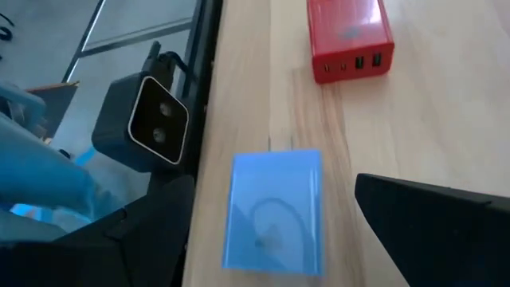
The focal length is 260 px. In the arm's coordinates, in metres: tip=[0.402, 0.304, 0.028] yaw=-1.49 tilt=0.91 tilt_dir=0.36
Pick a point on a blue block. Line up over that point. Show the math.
Blue block: at (277, 209)
Spot straight below the gripper: (285, 195)
Gap right in the image ~ -0.005 m
Gap up in the image ~ -0.007 m
Image right, in the arm's axes = (cos(yaw), sin(yaw)) = (cos(-1.49), sin(-1.49)) = (0.081, -0.997)
Image up, in the arm's axes = (-sin(yaw), cos(yaw)) = (0.997, 0.081)
Move = gap right * image right + gap up * image up = -0.005 * (0.081, -0.997) + (-0.007) * (0.997, 0.081) = (-0.007, 0.004) m
New position = tip + move = (0.402, 0.304) + (-0.007, 0.004) = (0.395, 0.308) m
Distance to move = sqrt((-0.007)**2 + 0.004**2) = 0.008 m
Lined up before the move (within 0.02 m)? 0.008 < 0.02, so yes
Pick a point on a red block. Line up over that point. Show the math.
Red block: at (349, 36)
Spot straight below the gripper: (285, 195)
Gap right in the image ~ 0.043 m
Gap up in the image ~ 0.089 m
Image right, in the arm's axes = (cos(yaw), sin(yaw)) = (cos(-1.49), sin(-1.49)) = (0.081, -0.997)
Image up, in the arm's axes = (-sin(yaw), cos(yaw)) = (0.997, 0.081)
Move = gap right * image right + gap up * image up = 0.043 * (0.081, -0.997) + 0.089 * (0.997, 0.081) = (0.092, -0.036) m
New position = tip + move = (0.402, 0.304) + (0.092, -0.036) = (0.494, 0.268) m
Distance to move = sqrt(0.092**2 + (-0.036)**2) = 0.099 m
Lined up before the move (within 0.02 m)? 0.099 >= 0.02, so no
